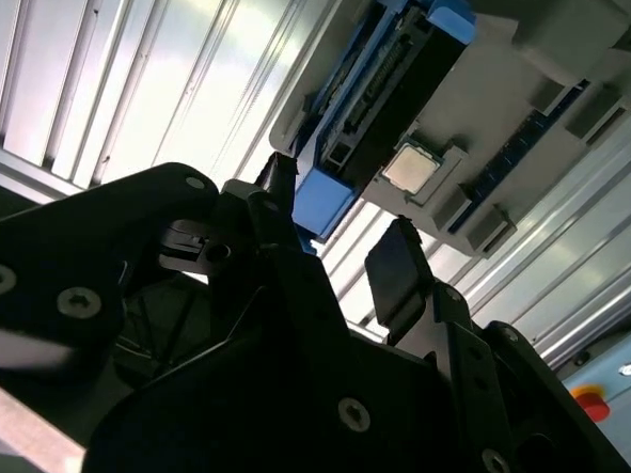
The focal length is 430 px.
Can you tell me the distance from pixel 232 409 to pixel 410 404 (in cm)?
3.4

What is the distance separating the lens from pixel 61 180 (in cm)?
35.4

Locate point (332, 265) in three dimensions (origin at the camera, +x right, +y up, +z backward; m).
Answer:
(0.016, -0.027, -0.394)

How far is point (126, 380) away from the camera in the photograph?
0.068 metres

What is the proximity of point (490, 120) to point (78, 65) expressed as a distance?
306 mm

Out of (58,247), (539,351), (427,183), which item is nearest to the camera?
(58,247)

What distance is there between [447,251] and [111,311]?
34.9 cm

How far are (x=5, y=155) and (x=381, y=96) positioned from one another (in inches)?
13.22

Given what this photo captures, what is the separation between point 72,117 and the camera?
329 millimetres

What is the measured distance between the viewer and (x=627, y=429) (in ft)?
1.472

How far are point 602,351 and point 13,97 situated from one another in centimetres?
55.3

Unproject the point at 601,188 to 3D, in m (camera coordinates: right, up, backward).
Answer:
(0.232, 0.039, -0.341)

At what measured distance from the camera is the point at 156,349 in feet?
4.602

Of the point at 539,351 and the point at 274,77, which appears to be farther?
the point at 539,351

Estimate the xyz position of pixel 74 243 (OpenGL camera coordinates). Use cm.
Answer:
(-4.2, -0.1, -7.3)

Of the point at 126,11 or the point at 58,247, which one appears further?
the point at 126,11

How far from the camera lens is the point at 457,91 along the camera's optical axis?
0.979 feet

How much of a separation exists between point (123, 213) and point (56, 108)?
30.6cm

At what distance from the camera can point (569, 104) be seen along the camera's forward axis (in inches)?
10.79

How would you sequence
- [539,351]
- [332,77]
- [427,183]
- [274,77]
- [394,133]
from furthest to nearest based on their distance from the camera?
[539,351] > [427,183] > [274,77] > [332,77] > [394,133]

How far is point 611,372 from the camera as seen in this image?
1.297ft

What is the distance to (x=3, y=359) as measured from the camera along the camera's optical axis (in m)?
0.058

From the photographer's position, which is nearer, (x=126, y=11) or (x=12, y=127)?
(x=126, y=11)
